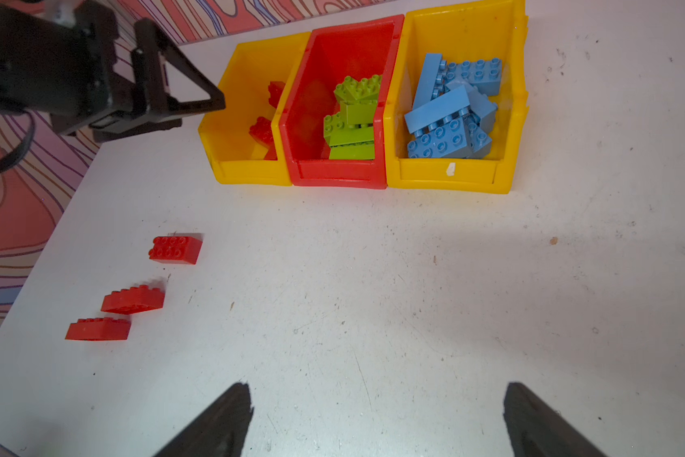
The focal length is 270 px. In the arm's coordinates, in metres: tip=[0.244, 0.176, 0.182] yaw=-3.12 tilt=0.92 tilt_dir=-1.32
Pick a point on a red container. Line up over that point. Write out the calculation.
Red container: at (355, 49)
Spot straight below the gripper: (428, 380)
Gap right in the image ≈ -0.052 m
Gap up in the image ≈ 0.356 m
Image right, in the arm's axes = (cos(yaw), sin(yaw)) = (cos(-3.12), sin(-3.12)) = (-1.000, -0.022)
Image up, in the arm's axes = (-sin(yaw), cos(yaw)) = (0.022, -1.000)
Move = gap right · image right + gap up · image up = -0.052 · (-1.000, -0.022) + 0.356 · (0.022, -1.000) = (0.060, -0.355) m
New position = tip + move = (0.244, 0.176) + (0.060, -0.355) = (0.304, -0.179) m
Distance to move = √(0.060² + (-0.355)²) = 0.360 m
Lined up before moving (within 0.02 m)? 0.360 ≥ 0.02, so no
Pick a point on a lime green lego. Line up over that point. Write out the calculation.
Lime green lego: at (355, 151)
Spot straight below the gripper: (428, 380)
Gap right in the image ≈ -0.059 m
Gap up in the image ≈ 0.225 m
Image right, in the arm's axes = (cos(yaw), sin(yaw)) = (cos(-3.12), sin(-3.12)) = (-1.000, -0.022)
Image up, in the arm's axes = (-sin(yaw), cos(yaw)) = (0.022, -1.000)
Move = gap right · image right + gap up · image up = -0.059 · (-1.000, -0.022) + 0.225 · (0.022, -1.000) = (0.064, -0.224) m
New position = tip + move = (0.244, 0.176) + (0.064, -0.224) = (0.308, -0.048) m
Distance to move = √(0.064² + (-0.224)²) = 0.233 m
Lined up before moving (within 0.02 m)? 0.233 ≥ 0.02, so no
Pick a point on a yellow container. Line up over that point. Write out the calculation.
Yellow container: at (474, 31)
Spot straight below the gripper: (428, 380)
Gap right in the image ≈ 0.086 m
Gap up in the image ≈ 0.321 m
Image right, in the arm's axes = (cos(yaw), sin(yaw)) = (cos(-3.12), sin(-3.12)) = (-1.000, -0.022)
Image up, in the arm's axes = (-sin(yaw), cos(yaw)) = (0.022, -1.000)
Move = gap right · image right + gap up · image up = 0.086 · (-1.000, -0.022) + 0.321 · (0.022, -1.000) = (-0.079, -0.323) m
New position = tip + move = (0.244, 0.176) + (-0.079, -0.323) = (0.165, -0.147) m
Distance to move = √((-0.079)² + (-0.323)²) = 0.333 m
Lined up before moving (within 0.02 m)? 0.333 ≥ 0.02, so no
